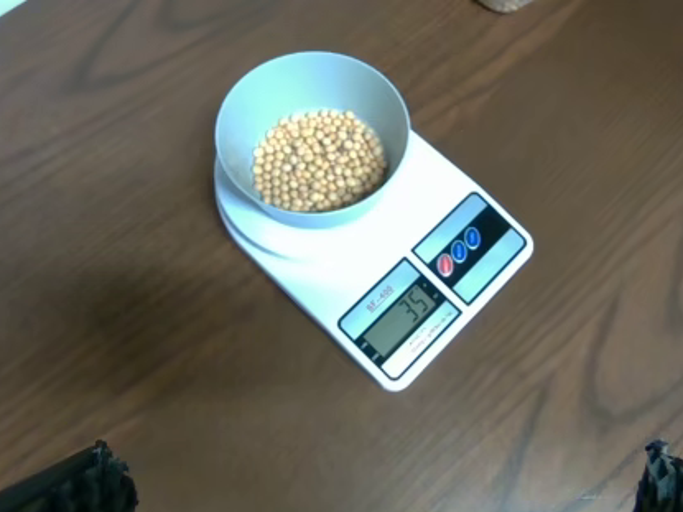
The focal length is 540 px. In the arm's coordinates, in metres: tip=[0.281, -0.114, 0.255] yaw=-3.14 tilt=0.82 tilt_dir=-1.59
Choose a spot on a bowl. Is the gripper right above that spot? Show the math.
Bowl: pixel (308, 81)
Where the gripper would land: (375, 495)
Offset right in the image ≈ -0.050 m
Offset up in the image ≈ 0.260 m
Image right, in the arm's axes = (cos(yaw), sin(yaw)) = (cos(-3.14), sin(-3.14)) = (-1.000, -0.002)
Image up, in the arm's axes = (-sin(yaw), cos(yaw)) = (0.002, -1.000)
Move = offset right * image right + offset up * image up = -0.050 * (-1.000, -0.002) + 0.260 * (0.002, -1.000) = (0.051, -0.260) m
New position = tip + move = (0.281, -0.114) + (0.051, -0.260) = (0.332, -0.374) m
Length of the move = sqrt(0.051^2 + (-0.260)^2) = 0.265 m
Lined up (within 0.02 m)? 0.265 >= 0.02, so no
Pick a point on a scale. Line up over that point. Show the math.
Scale: pixel (392, 277)
Where the gripper would land: (375, 495)
Offset right in the image ≈ 0.009 m
Offset up in the image ≈ 0.139 m
Image right, in the arm's axes = (cos(yaw), sin(yaw)) = (cos(-3.14), sin(-3.14)) = (-1.000, -0.002)
Image up, in the arm's axes = (-sin(yaw), cos(yaw)) = (0.002, -1.000)
Move = offset right * image right + offset up * image up = 0.009 * (-1.000, -0.002) + 0.139 * (0.002, -1.000) = (-0.009, -0.139) m
New position = tip + move = (0.281, -0.114) + (-0.009, -0.139) = (0.272, -0.253) m
Length of the move = sqrt((-0.009)^2 + (-0.139)^2) = 0.139 m
Lined up before moving (within 0.02 m)? 0.139 >= 0.02, so no
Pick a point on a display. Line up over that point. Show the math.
Display: pixel (413, 305)
Where the gripper would land: (375, 495)
Offset right in the image ≈ 0.024 m
Offset up in the image ≈ 0.121 m
Image right, in the arm's axes = (cos(yaw), sin(yaw)) = (cos(-3.14), sin(-3.14)) = (-1.000, -0.002)
Image up, in the arm's axes = (-sin(yaw), cos(yaw)) = (0.002, -1.000)
Move = offset right * image right + offset up * image up = 0.024 * (-1.000, -0.002) + 0.121 * (0.002, -1.000) = (-0.024, -0.121) m
New position = tip + move = (0.281, -0.114) + (-0.024, -0.121) = (0.257, -0.235) m
Length of the move = sqrt((-0.024)^2 + (-0.121)^2) = 0.123 m
Lined up before moving (within 0.02 m)? 0.123 >= 0.02, so no
